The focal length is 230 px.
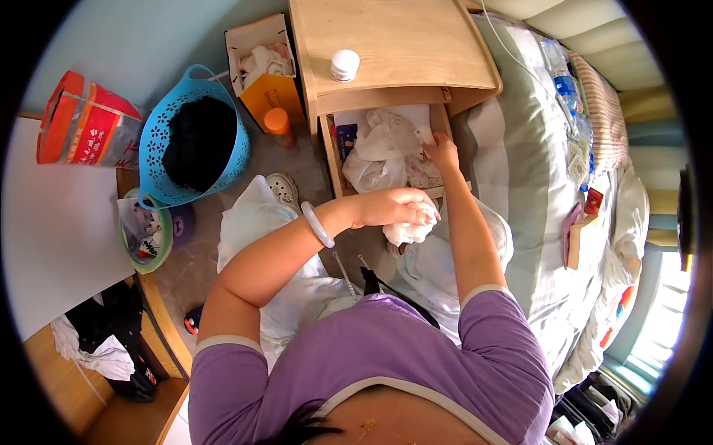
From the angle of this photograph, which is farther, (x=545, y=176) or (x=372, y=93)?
(x=372, y=93)

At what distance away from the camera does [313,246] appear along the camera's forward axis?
0.930 ft

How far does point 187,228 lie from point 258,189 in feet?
1.730

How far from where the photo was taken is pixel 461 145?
57.1cm

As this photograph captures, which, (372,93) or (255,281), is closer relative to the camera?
(255,281)

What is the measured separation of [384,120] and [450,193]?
10.76 inches

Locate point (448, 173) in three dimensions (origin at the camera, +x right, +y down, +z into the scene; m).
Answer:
(0.197, -0.093, 0.405)

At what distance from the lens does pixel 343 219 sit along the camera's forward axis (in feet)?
0.896

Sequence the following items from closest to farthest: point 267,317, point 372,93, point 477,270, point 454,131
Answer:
point 477,270 < point 267,317 < point 372,93 < point 454,131

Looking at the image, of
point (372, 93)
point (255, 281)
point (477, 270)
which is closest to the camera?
point (255, 281)

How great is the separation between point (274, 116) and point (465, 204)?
19.17 inches

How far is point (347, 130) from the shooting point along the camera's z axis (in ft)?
1.996

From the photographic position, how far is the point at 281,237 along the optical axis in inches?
10.76

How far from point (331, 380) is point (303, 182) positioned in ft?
2.238

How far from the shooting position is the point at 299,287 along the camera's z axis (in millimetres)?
366

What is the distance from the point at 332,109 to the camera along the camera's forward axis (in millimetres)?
519

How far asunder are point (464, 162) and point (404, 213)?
44.1 centimetres

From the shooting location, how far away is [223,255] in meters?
0.312

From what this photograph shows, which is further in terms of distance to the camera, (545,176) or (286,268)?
(545,176)

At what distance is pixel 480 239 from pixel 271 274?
12.09 inches

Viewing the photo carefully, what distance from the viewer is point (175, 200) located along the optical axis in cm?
51.0

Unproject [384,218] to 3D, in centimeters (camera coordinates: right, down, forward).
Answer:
(4.4, -0.3, 26.8)

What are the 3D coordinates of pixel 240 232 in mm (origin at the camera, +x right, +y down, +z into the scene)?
(-152, 17, 302)
